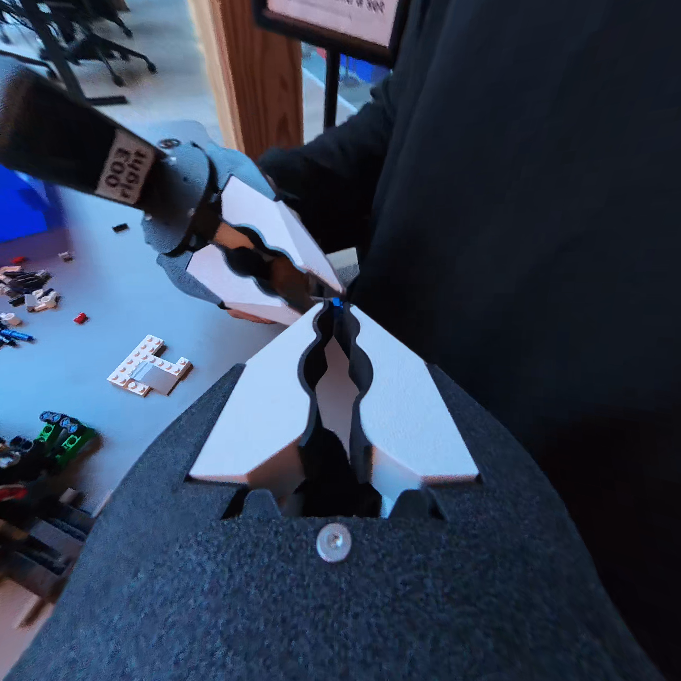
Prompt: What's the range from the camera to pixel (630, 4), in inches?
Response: approx. 4.4 inches

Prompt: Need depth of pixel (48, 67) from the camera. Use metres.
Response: approx. 2.185 metres

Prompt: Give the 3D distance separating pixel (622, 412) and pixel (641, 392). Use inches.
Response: approx. 0.6 inches

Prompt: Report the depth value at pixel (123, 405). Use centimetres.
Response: approx. 23.1 centimetres

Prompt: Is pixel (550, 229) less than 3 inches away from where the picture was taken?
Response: nope

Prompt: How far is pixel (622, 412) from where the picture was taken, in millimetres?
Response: approx. 146 millimetres

